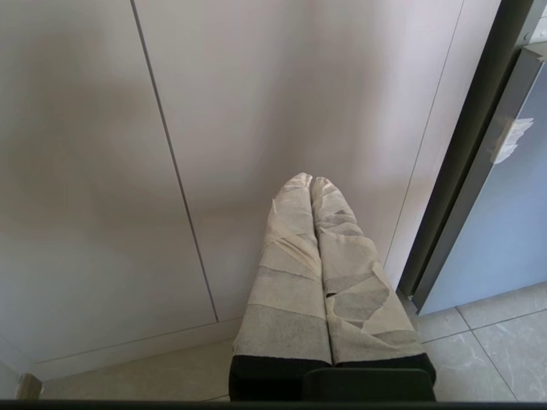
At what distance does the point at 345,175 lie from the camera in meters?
0.722

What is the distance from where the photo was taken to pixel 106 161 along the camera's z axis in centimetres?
56.5

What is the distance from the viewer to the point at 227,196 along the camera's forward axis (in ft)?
2.230

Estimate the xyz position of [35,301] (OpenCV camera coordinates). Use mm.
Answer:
(-465, 188, 724)

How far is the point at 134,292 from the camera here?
0.795 m

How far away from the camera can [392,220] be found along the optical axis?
0.870 meters

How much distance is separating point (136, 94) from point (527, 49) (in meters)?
0.599

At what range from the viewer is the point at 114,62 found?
473mm

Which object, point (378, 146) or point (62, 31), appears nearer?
point (62, 31)

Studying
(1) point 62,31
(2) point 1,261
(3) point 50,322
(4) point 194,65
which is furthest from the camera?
(3) point 50,322

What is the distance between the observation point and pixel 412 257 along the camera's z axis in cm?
104.2

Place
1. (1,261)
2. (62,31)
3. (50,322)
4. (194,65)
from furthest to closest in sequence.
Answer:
1. (50,322)
2. (1,261)
3. (194,65)
4. (62,31)

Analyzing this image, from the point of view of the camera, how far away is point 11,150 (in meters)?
0.512

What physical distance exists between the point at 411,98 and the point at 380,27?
0.494 feet

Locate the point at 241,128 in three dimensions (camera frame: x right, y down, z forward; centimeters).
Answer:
(-5.1, -12.0, 59.2)

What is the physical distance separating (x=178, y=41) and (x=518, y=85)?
0.535m

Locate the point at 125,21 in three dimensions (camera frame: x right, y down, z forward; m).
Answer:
(-0.176, -0.218, 0.445)

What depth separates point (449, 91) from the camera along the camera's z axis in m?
0.651

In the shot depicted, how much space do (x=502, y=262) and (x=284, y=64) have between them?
32.20 inches

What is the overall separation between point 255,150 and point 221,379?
0.661m

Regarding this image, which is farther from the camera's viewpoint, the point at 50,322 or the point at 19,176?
the point at 50,322

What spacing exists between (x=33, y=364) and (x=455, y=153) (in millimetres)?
1057

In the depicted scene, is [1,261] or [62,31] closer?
[62,31]
